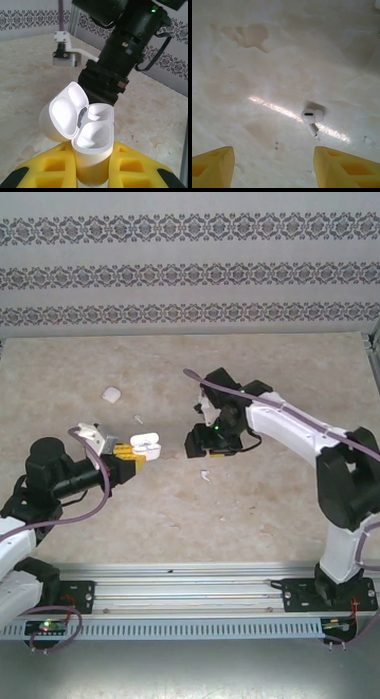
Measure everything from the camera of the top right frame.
how far ahead along the gripper direction is the short stem located at (313, 129)
A. 6.7 centimeters
B. 3.3 centimeters
C. 1.6 centimeters
Answer:
A
Is the short stem located at (313, 129) to the gripper's left or to its right?
A. left
B. right
Answer:
B
